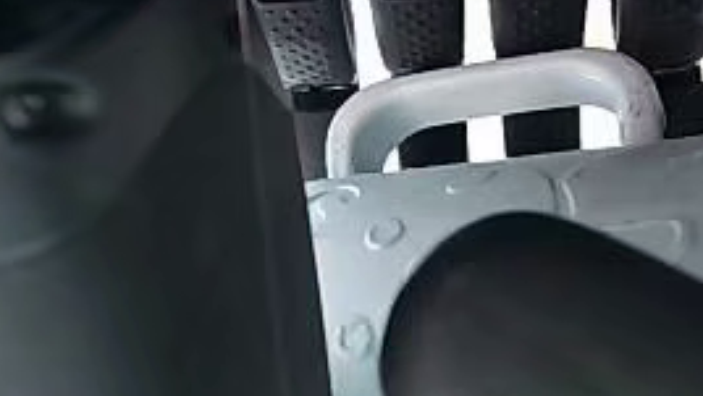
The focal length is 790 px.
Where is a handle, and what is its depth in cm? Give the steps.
Location: (384, 114)
Endpoints: (332, 127), (658, 92)
Apparent span = √((658 − 332)² + (127 − 92)²) = 328 px
Physical span ≈ 5.3 cm
Depth = focal length × physical span / apparent span = 790 × 5.3 / 328 = 12.8 cm
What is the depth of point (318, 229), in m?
0.089
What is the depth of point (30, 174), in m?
0.040
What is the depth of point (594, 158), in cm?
9.0
